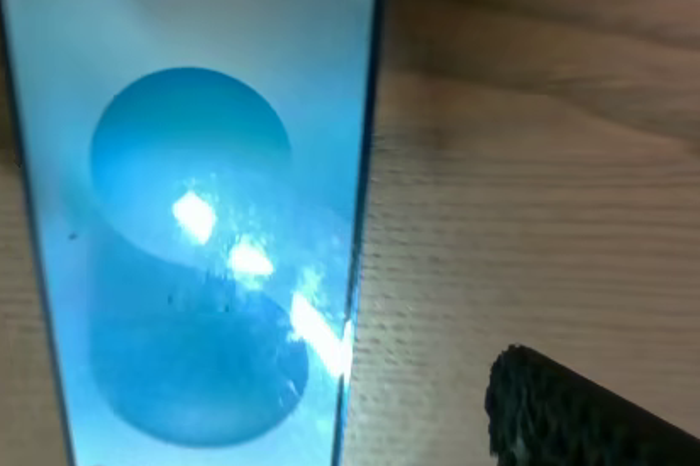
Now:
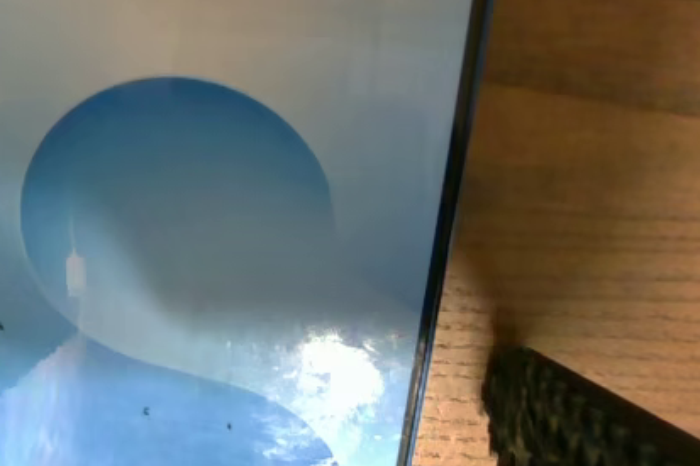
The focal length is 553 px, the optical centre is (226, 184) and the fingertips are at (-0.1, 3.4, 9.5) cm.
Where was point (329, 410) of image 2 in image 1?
[295, 295]
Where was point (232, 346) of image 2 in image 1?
[227, 249]
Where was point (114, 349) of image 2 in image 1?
[147, 252]
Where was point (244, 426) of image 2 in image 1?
[237, 309]
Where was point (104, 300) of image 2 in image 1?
[140, 216]
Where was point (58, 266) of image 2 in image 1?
[112, 193]
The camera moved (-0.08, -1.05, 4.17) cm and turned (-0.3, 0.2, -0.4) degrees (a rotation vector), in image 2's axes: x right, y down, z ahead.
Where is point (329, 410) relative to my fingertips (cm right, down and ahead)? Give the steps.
Same point in image 1: (295, 295)
Lens distortion: small
Corrected for the turn = (295, 295) rotated by (0.3, -0.2, 0.4) degrees = (292, 292)
Shift in y = 292 − 410 = -118 px
Pixels from centre = 292 − 184 = 108 px
Depth = (focal length × move down − pixels from centre × move ahead) / shift = (553 × (-1.05) − 108 × 4.17) / (-118) = (-580.65 − 450.36) / (-118) = -1031.01 / (-118) = 8.7 cm
Right of the camera = (x − centre x) × depth / focal length = (329 − 226) × 8.7 / 553 = 1.6 cm
Down from the camera = (y − centre y) × depth / focal length = (410 − 184) × 8.7 / 553 = 3.6 cm
From the fingertips = (right, down, depth) − fingertips = (1.6, 3.6, 8.7) − (-0.1, 3.4, 9.5) = (1.7, 0.2, -0.8) cm
Would closing now pinch that exact spot? yes
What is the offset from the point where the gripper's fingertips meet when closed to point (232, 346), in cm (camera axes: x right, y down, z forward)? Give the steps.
Same point in image 1: (227, 249)
Lens distortion: small
Corrected for the turn = (227, 249) rotated by (0.3, -0.2, 0.4) degrees = (225, 246)
Shift in y = 246 − 346 = -100 px
Pixels from centre = 246 − 184 = 62 px
Depth = (focal length × move down − pixels from centre × move ahead) / shift = (553 × (-1.05) − 62 × 4.17) / (-100) = (-580.65 − 258.54) / (-100) = -839.19 / (-100) = 8.4 cm
Right of the camera = (x − centre x) × depth / focal length = (232 − 226) × 8.4 / 553 = 0.1 cm
Down from the camera = (y − centre y) × depth / focal length = (346 − 184) × 8.4 / 553 = 2.5 cm
From the fingertips = (right, down, depth) − fingertips = (0.1, 2.5, 8.4) − (-0.1, 3.4, 9.5) = (0.2, -0.9, -1.1) cm
Would closing now pinch that exact spot? maybe
